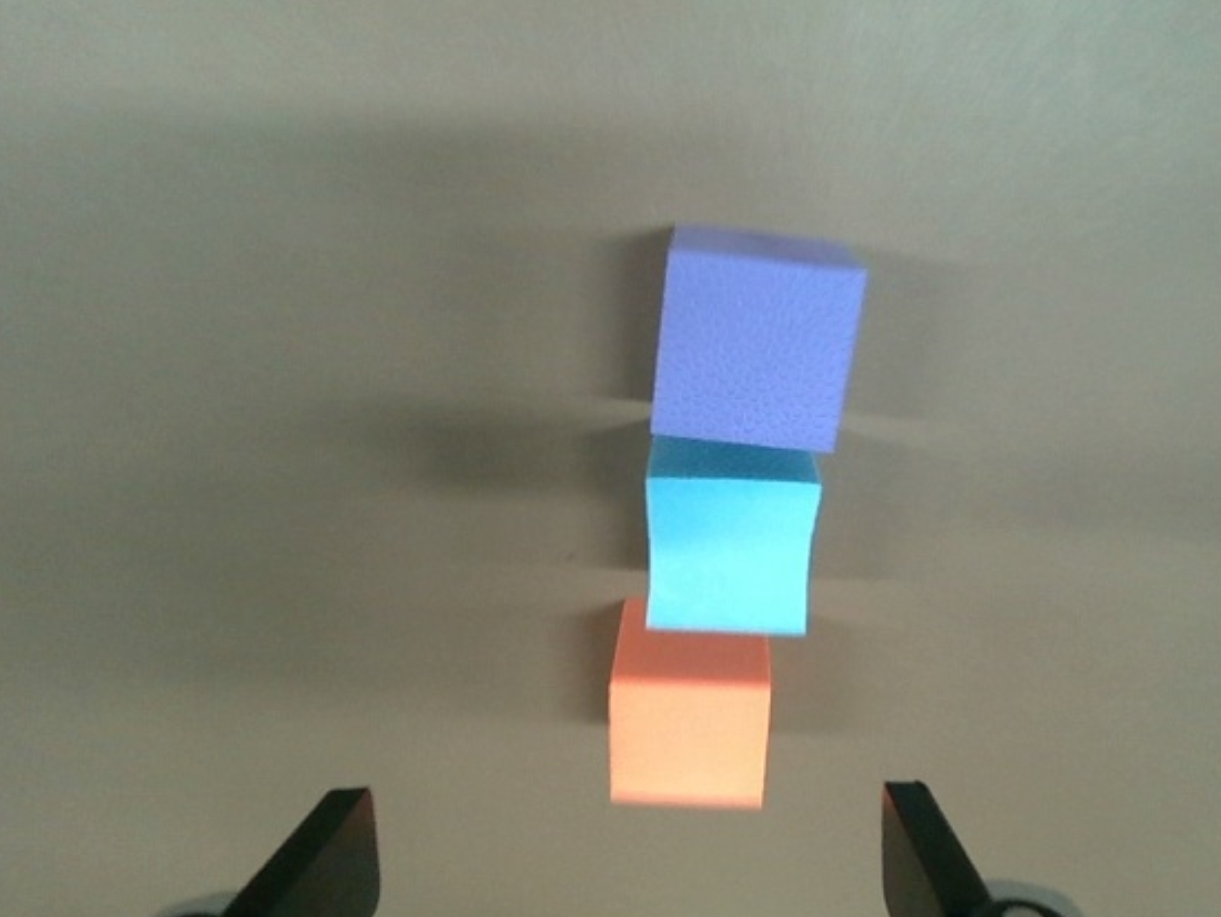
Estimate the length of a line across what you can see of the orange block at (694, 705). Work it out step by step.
Real span ~ 6.4 cm
Opposite edges: (608, 701), (772, 709)
Apparent span = sqrt((772 - 608)**2 + (709 - 701)**2) = 164 px
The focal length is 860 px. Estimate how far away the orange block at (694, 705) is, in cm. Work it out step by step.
Depth = focal length * real span / apparent span = 860 * 6.4 / 164 = 33.6 cm
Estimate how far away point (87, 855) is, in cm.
46.4
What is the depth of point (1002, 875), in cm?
44.6
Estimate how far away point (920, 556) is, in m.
0.366
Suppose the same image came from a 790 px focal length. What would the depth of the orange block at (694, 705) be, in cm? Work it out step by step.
Depth = focal length * real span / apparent span = 790 * 6.4 / 164 = 30.8 cm
